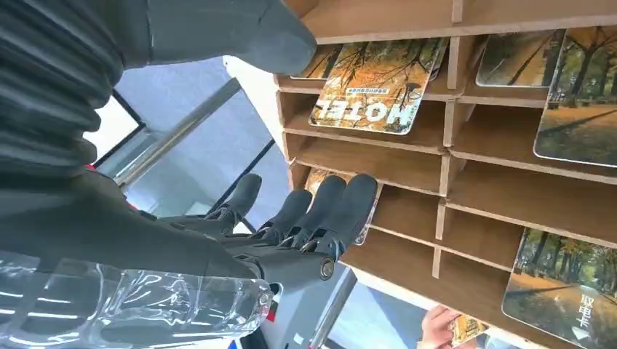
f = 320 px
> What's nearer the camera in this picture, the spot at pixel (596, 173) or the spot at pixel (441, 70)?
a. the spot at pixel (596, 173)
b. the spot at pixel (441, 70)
a.
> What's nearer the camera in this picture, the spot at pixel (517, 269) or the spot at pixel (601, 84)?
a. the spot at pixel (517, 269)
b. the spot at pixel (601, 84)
b.
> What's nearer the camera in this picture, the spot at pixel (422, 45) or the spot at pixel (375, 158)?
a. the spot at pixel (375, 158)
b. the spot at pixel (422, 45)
b.
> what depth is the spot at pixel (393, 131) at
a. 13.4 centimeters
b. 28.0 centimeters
a.
